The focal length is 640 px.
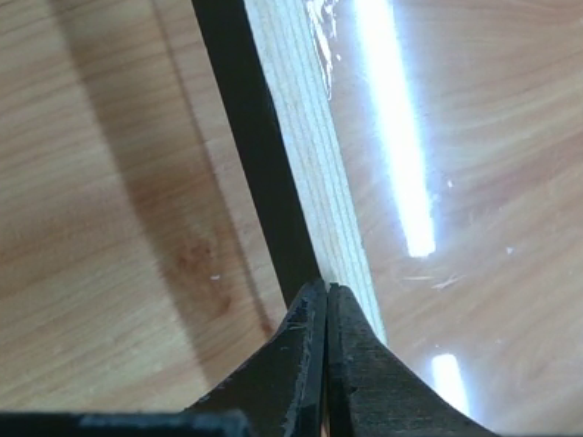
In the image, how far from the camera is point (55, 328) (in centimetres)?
17.3

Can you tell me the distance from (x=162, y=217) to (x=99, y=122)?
1.23 inches

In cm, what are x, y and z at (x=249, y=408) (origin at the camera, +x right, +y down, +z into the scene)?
(-0.5, 2.4, 7.9)

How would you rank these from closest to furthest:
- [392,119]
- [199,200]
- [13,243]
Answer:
[13,243] → [199,200] → [392,119]

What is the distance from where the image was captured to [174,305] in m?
0.189

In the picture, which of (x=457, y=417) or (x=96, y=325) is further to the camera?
(x=96, y=325)

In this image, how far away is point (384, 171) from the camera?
0.736ft

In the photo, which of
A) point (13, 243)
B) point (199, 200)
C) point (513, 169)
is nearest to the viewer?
point (13, 243)

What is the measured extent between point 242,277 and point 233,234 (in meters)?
0.014

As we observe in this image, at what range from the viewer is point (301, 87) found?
13.1 centimetres

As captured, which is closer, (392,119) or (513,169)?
(392,119)

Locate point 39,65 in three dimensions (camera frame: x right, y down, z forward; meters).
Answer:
(-0.062, -0.038, 0.162)

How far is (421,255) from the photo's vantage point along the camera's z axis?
9.40 inches

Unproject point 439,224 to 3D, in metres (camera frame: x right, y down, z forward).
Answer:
(0.057, 0.002, 0.242)

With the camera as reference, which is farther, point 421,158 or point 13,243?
point 421,158

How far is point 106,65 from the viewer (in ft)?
0.558

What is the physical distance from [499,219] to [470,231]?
0.018 m

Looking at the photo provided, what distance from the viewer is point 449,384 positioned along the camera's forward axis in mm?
257

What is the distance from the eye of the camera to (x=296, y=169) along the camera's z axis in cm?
13.2

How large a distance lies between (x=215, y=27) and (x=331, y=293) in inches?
2.40

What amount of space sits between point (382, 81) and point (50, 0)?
0.107 metres

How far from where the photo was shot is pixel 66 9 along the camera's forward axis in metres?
0.163
